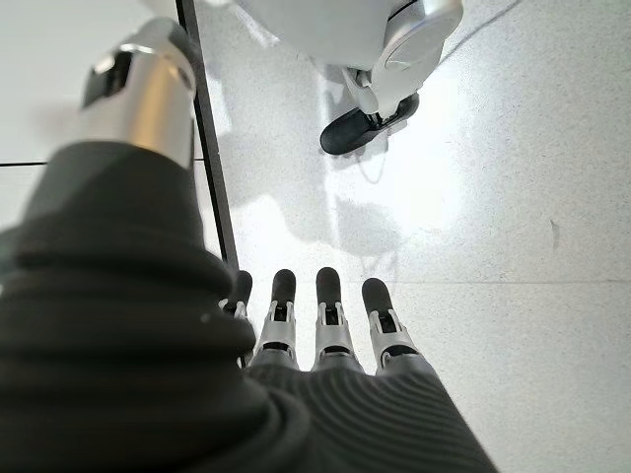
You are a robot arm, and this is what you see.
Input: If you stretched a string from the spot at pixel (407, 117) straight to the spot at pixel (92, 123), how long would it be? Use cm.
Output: Somewhere around 54.3cm.
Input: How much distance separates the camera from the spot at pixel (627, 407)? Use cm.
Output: Depth: 55.5cm.
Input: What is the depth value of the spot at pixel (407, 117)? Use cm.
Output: Approximately 53.5cm.
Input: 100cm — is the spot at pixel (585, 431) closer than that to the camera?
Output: Yes.
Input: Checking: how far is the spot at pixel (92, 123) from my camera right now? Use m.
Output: Approximately 0.073m.
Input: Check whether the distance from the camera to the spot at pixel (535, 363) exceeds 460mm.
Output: Yes.
